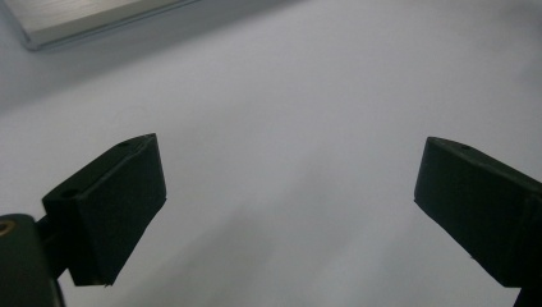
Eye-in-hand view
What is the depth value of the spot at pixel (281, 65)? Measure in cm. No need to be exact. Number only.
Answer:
21
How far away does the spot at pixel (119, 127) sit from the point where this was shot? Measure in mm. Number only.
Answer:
163
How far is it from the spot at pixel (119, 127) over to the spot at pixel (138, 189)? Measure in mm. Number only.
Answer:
102
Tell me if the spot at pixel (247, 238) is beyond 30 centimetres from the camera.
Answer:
no
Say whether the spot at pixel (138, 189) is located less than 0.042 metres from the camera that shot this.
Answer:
no
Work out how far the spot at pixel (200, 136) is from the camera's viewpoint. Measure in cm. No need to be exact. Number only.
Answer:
17
